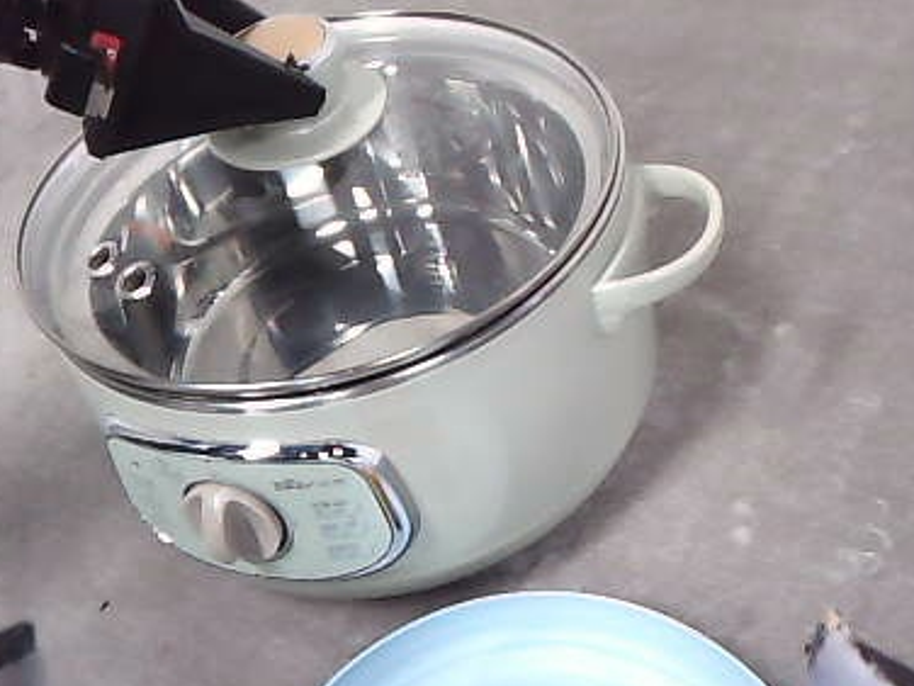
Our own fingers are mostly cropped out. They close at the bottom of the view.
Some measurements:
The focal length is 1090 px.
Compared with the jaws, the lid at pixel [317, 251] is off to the left.
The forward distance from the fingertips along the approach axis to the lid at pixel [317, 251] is 0.402 m.
